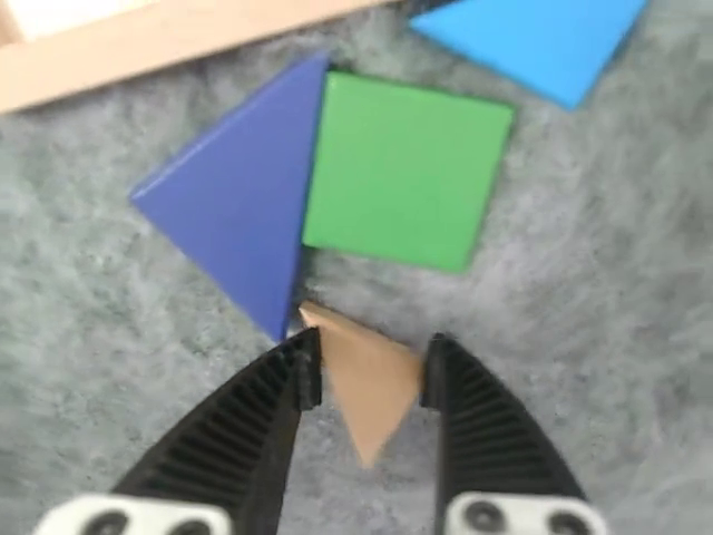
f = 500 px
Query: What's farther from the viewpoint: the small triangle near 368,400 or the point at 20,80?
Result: small triangle near 368,400
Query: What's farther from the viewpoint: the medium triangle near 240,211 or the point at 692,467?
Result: point at 692,467
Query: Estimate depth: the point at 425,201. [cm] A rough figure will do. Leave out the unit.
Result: 10
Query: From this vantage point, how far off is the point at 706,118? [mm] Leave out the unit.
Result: 98
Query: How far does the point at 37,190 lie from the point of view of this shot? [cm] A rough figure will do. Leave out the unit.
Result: 11
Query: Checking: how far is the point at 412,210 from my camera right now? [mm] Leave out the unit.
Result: 102
